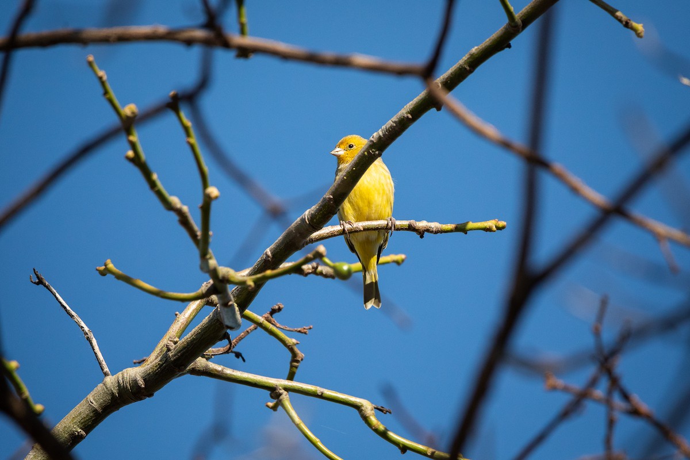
The 3D distance between the green twig at [407, 227] and the brown twig at [76, 319] comes to 269 millimeters.
Of the pair the spot at pixel [533, 283] and the spot at pixel [276, 256], the one farther out is the spot at pixel [276, 256].
The distance from the camera to the brown twig at [76, 319] is 721 millimeters.
